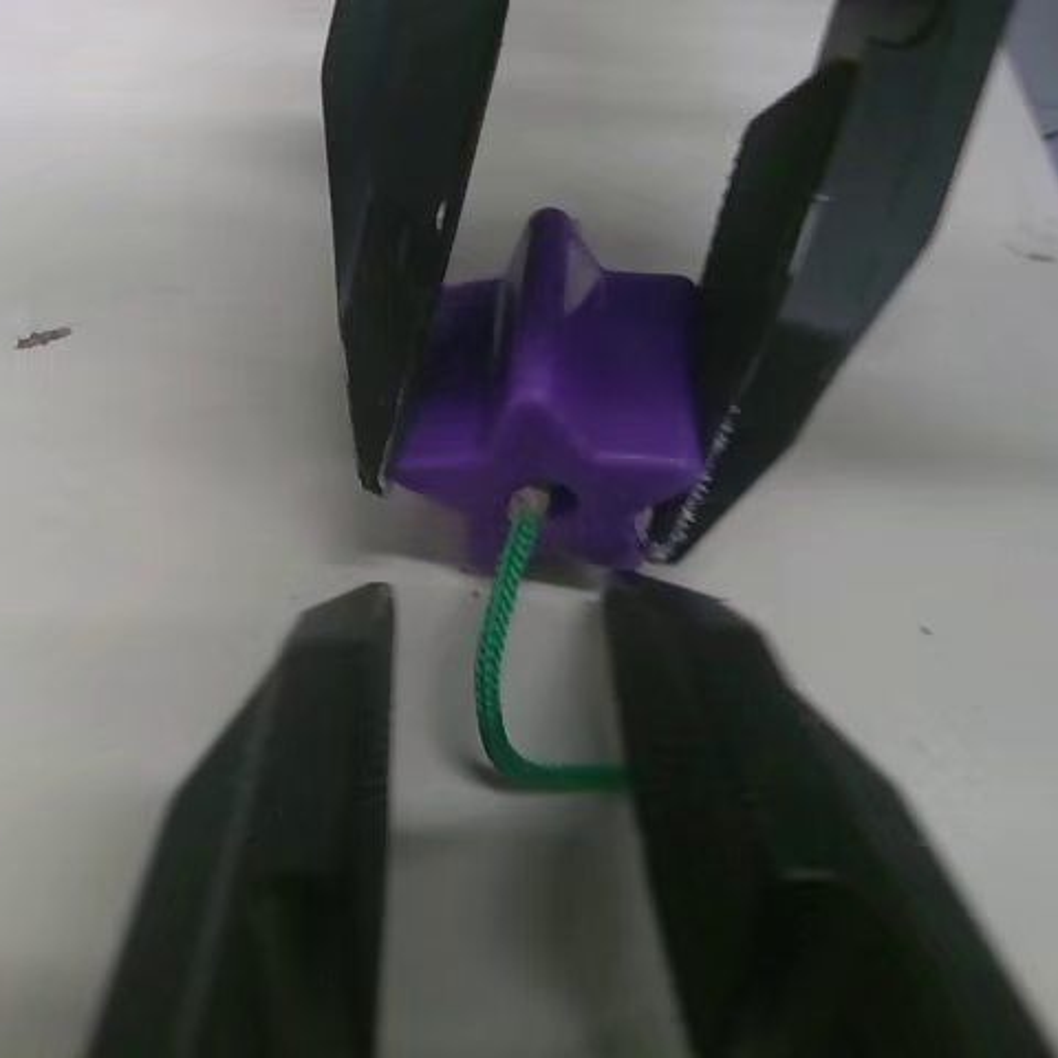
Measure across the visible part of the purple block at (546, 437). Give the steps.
Physical size ≈ 3.5 cm
Edges: (479, 565), (632, 274)
Size in the image = √((632 - 479)² + (565 - 274)²) = 329 px
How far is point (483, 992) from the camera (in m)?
0.080
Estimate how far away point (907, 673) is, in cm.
10.0
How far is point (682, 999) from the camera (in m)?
0.071
